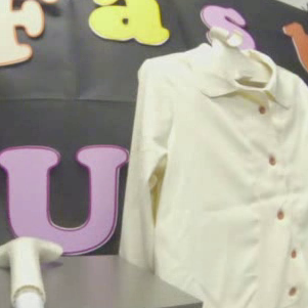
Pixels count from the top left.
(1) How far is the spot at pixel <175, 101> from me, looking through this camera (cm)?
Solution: around 53.5 cm
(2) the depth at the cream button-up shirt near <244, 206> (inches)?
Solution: around 20.1 in
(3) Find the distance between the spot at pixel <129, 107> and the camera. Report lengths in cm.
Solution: around 86.7 cm
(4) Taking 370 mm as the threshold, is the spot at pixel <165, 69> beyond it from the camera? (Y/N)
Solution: Y
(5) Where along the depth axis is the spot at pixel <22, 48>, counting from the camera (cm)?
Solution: around 80.5 cm
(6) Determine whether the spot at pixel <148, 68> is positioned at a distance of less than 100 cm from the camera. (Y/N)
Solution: Y
